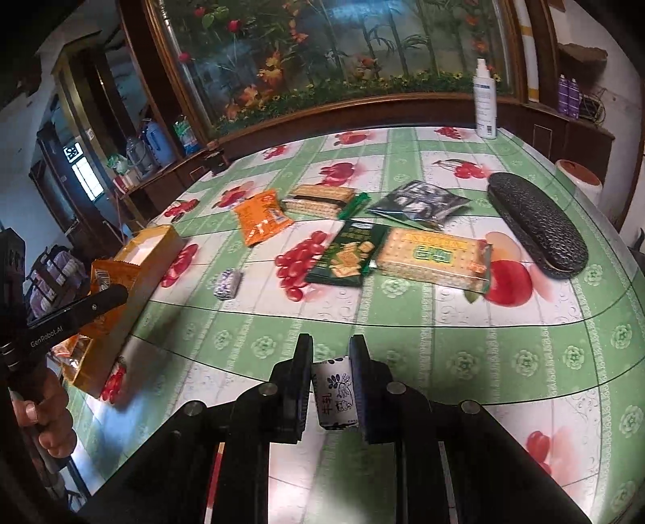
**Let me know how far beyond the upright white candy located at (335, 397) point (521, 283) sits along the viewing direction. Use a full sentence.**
The additional distance from the camera to point (521, 283), beyond the upright white candy located at (335, 397), is 0.066 m.

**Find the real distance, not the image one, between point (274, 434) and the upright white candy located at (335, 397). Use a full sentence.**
distance from point (274, 434) to the upright white candy located at (335, 397) is roughly 0.039 m

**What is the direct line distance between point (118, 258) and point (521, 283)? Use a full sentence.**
In the real scene, point (118, 258) and point (521, 283) are separated by 0.618 m, point to point.

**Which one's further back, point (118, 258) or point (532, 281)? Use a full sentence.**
As for point (118, 258) and point (532, 281), the farther away is point (118, 258).

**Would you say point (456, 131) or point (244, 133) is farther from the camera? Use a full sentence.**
In this photo, of point (456, 131) and point (244, 133), the more distant one is point (244, 133).

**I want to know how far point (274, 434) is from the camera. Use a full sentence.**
The range from the camera to point (274, 434) is 0.064 m.

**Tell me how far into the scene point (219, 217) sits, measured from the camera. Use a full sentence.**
Looking through the camera, point (219, 217) is about 0.384 m away.

